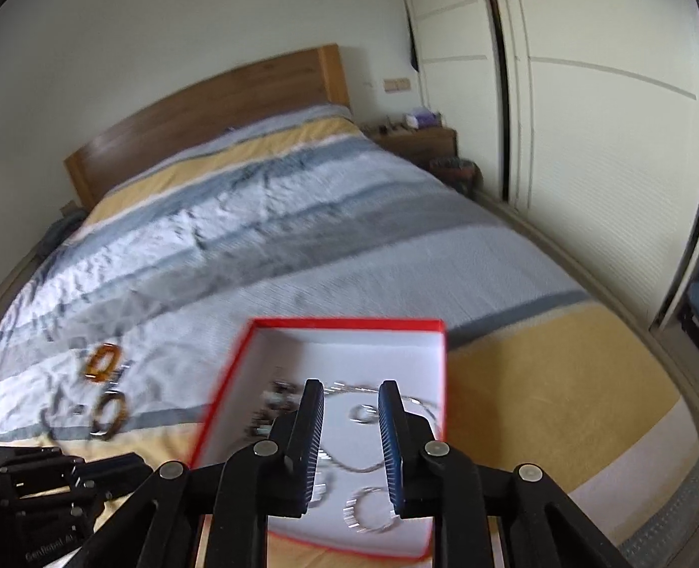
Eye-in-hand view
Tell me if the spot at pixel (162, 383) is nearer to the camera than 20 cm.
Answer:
No
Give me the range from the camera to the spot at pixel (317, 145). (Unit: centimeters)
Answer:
Looks like 119.8 cm.
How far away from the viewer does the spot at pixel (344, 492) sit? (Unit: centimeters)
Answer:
About 20.6 cm from the camera.
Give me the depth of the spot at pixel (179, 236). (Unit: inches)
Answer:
27.9 in, roughly.
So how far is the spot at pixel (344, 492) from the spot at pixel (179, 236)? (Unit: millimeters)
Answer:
Roughly 726 mm in a straight line.
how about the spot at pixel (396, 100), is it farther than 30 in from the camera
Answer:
Yes
